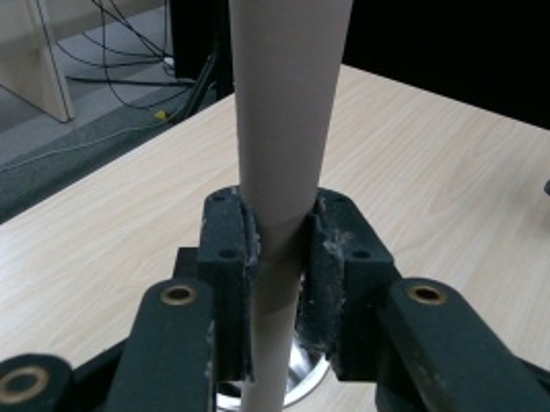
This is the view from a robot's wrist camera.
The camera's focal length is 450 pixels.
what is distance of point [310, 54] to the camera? about 6.8 cm
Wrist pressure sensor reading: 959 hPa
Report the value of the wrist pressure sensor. 959 hPa
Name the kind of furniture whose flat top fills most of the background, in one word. table
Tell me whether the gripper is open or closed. closed around an object
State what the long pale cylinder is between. the gripper's dark fingers
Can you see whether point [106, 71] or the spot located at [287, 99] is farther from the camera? point [106, 71]
